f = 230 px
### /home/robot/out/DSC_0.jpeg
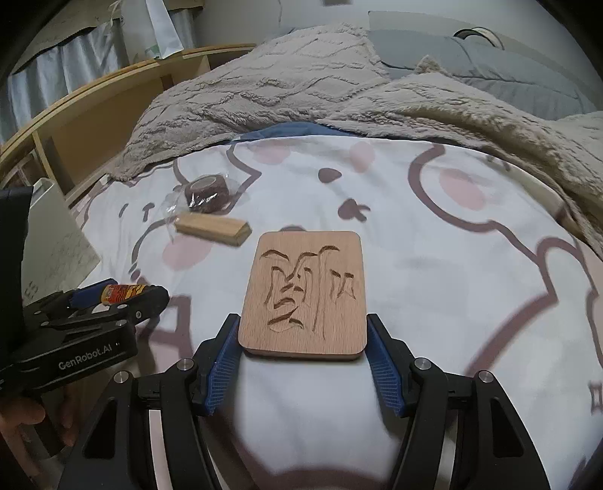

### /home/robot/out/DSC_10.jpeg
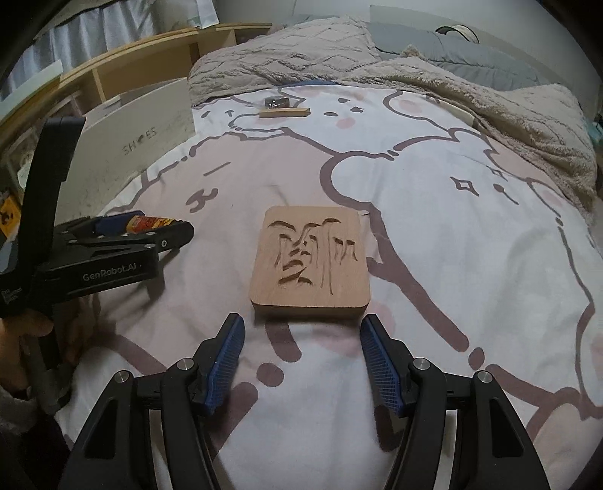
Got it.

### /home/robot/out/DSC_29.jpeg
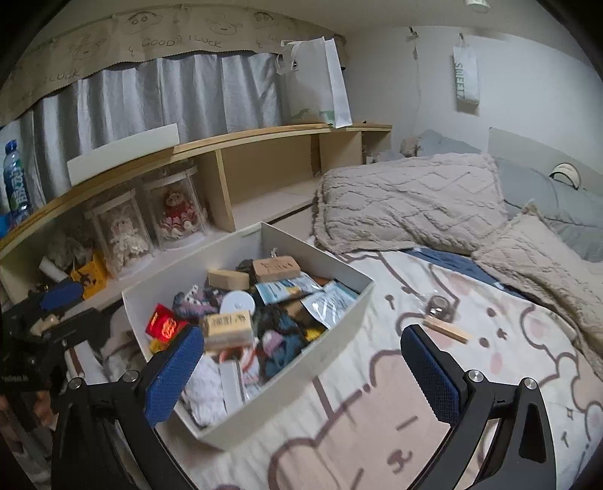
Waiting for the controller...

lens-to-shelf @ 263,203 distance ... 33.9in
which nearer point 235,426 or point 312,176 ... point 235,426
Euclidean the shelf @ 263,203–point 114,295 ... 24.1in
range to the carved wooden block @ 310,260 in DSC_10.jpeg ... 5.0in
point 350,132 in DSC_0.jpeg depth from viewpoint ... 11.6in
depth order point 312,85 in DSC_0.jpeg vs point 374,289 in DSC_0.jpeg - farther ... point 312,85 in DSC_0.jpeg
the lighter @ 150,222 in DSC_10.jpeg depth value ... 7.0in
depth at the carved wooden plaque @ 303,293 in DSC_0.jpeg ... 4.6in
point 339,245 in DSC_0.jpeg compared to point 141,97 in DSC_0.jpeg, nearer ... point 339,245 in DSC_0.jpeg
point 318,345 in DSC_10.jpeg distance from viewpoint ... 4.3in
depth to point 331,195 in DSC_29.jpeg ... 26.2in
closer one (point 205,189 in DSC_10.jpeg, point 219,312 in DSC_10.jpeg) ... point 219,312 in DSC_10.jpeg
